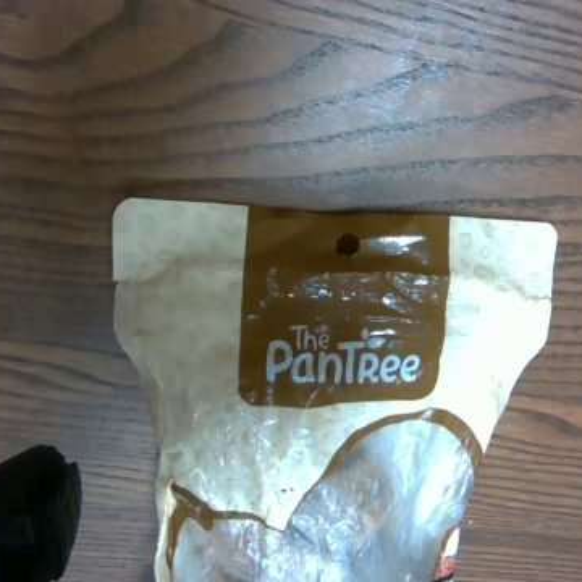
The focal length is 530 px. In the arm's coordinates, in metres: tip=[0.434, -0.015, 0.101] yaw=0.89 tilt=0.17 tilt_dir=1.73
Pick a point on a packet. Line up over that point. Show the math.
Packet: pixel (330, 333)
Where the gripper would land: (288, 317)
Error right in the image ≈ 0.014 m
Error up in the image ≈ -0.006 m
Image right, in the arm's axes = (cos(yaw), sin(yaw)) = (cos(0.89), sin(0.89)) = (0.629, 0.777)
Image up, in the arm's axes = (-sin(yaw), cos(yaw)) = (-0.777, 0.629)
Move = error right × image right + error up × image up = 0.014 × (0.629, 0.777) + (-0.006) × (-0.777, 0.629) = (0.013, 0.007) m
Goal = tip + move = (0.434, -0.015) + (0.013, 0.007) = (0.447, -0.008) m
Distance to move = √(0.013² + 0.007²) = 0.015 m
Lined up already (within 0.02 m)? 0.015 < 0.02, so yes
